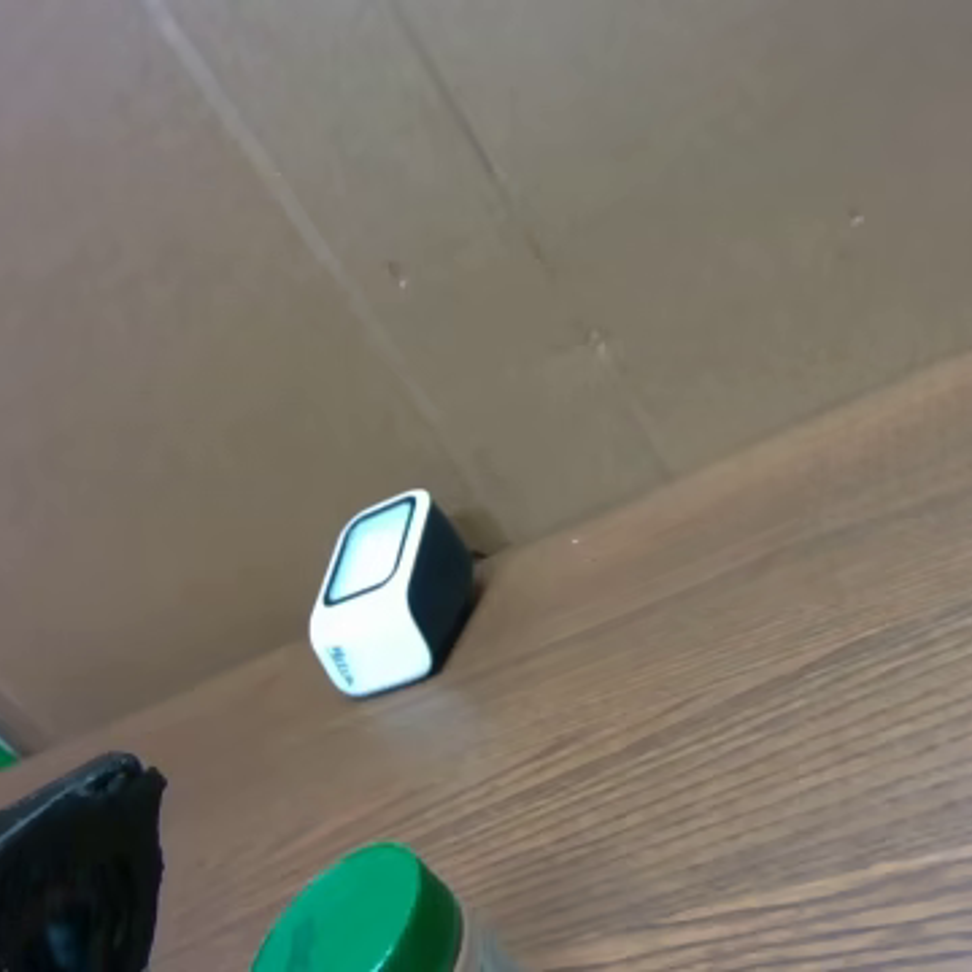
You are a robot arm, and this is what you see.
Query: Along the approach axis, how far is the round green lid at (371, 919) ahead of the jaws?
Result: It's 119 mm.
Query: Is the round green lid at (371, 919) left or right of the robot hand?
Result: From what I can see, left.
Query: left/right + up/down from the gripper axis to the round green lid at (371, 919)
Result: Move the gripper 78 mm to the left and 166 mm down.
